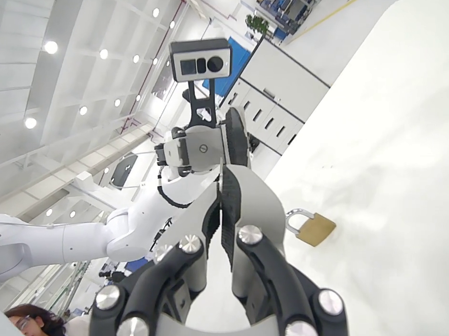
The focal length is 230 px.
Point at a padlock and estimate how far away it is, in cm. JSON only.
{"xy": [317, 228], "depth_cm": 29.9}
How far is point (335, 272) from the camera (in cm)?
25.5
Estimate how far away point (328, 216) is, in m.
0.317
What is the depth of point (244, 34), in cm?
612.6
